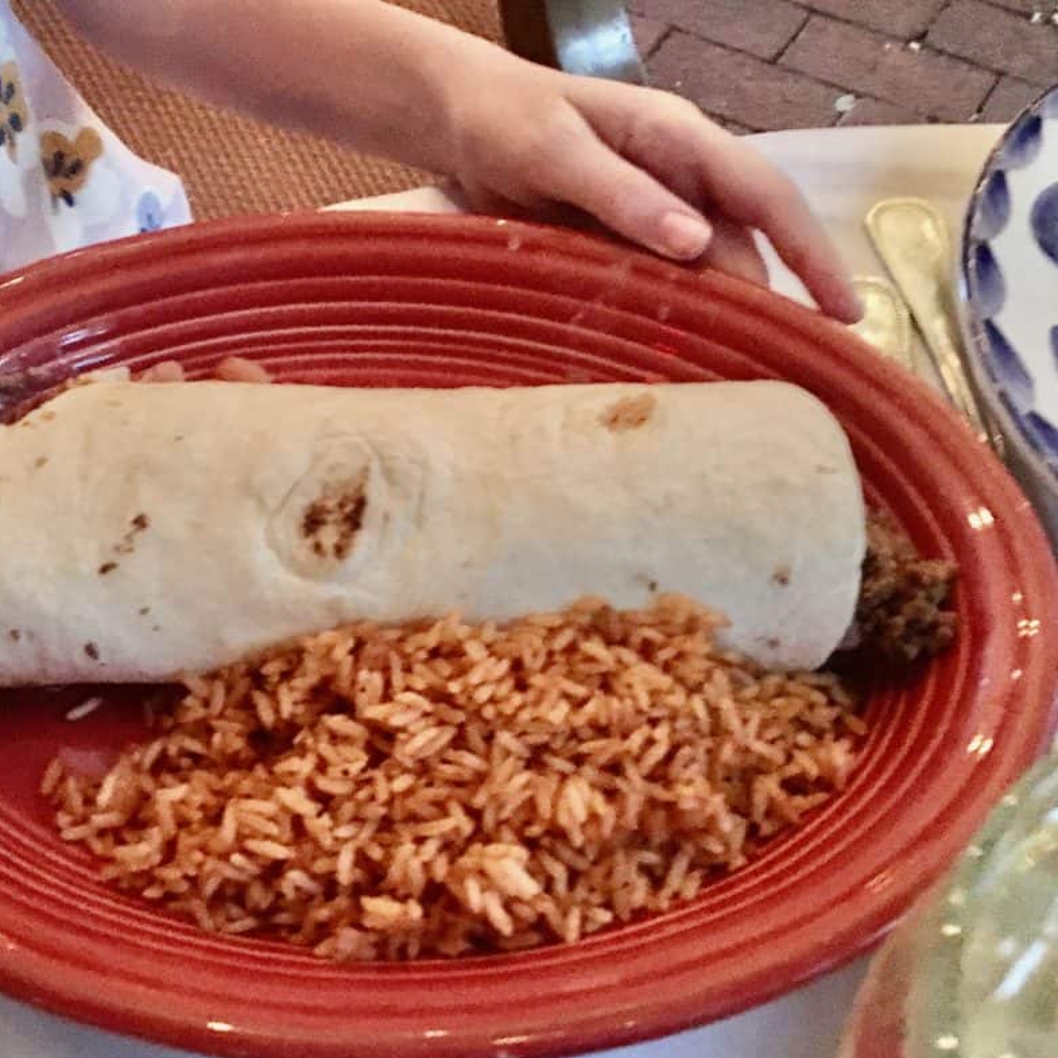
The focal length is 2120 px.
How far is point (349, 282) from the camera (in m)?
0.523
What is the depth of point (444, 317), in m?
0.523
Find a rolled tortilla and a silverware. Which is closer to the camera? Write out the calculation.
Rolled tortilla: at (357, 523), depth ≈ 46.8 cm
Silverware: at (930, 294), depth ≈ 51.9 cm
Comparison: 46.8 < 51.9
Closer to the camera: rolled tortilla
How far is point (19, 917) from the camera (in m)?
0.409
